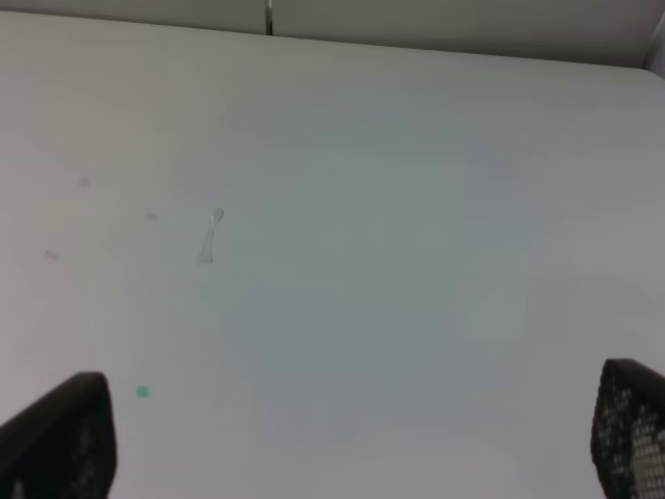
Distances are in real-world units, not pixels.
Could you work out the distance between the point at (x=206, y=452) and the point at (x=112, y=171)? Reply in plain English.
The point at (x=112, y=171) lies at a distance from the point at (x=206, y=452) of about 24.7 centimeters.
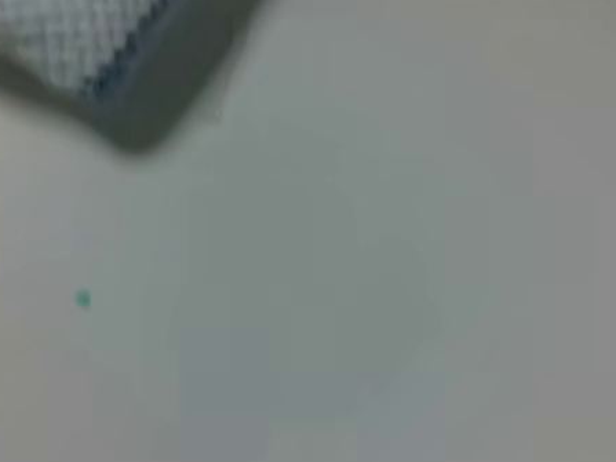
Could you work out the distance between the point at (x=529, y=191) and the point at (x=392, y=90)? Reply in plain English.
The point at (x=392, y=90) lies at a distance from the point at (x=529, y=191) of about 9.1 centimeters.
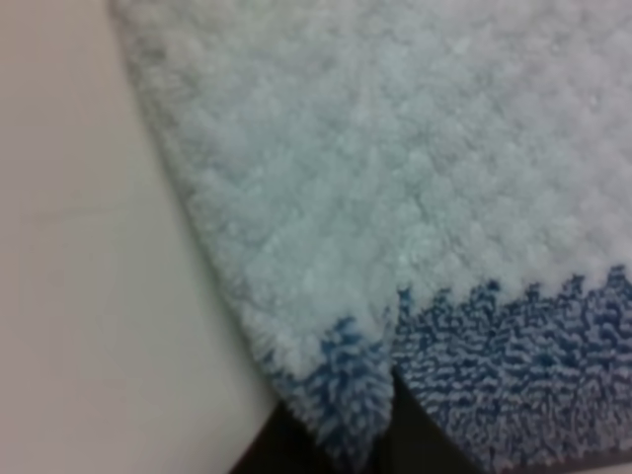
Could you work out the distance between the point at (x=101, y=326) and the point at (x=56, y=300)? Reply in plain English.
The point at (x=56, y=300) lies at a distance from the point at (x=101, y=326) of about 1.0 centimeters.
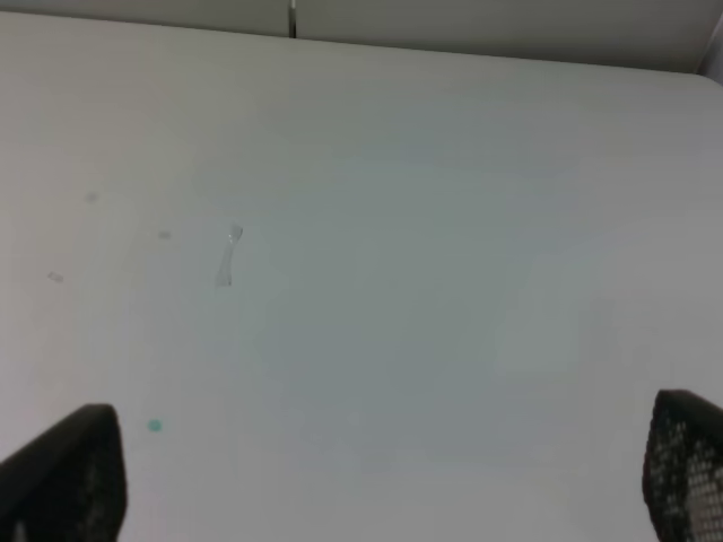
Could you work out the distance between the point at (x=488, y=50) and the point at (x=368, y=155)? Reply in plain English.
The point at (x=368, y=155) lies at a distance from the point at (x=488, y=50) of about 20.4 centimeters.
